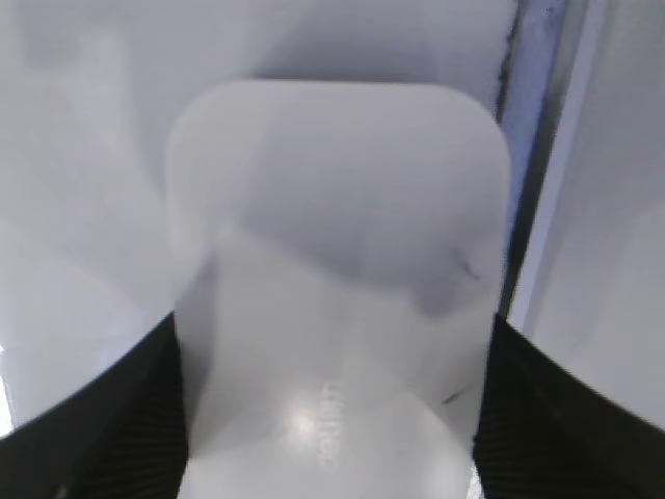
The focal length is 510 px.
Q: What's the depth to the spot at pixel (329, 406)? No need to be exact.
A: 0.10 m.
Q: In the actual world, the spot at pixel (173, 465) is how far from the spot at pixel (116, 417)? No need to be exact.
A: 0.03 m.
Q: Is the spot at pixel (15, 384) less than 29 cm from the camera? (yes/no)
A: Yes.
